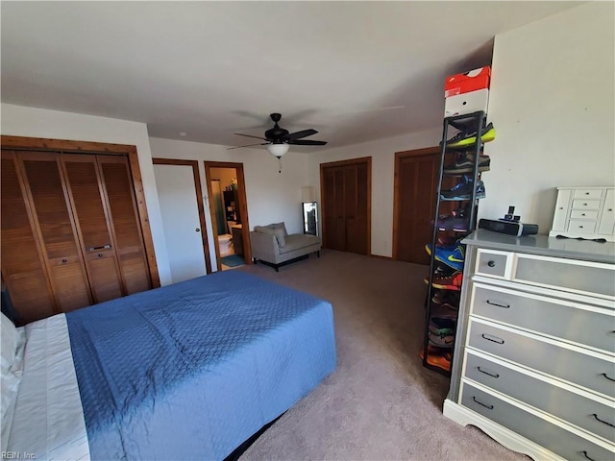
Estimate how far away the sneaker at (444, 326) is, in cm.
179.6
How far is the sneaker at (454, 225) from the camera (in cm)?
162.3
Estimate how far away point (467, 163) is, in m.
1.508
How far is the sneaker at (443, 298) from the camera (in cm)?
180.0
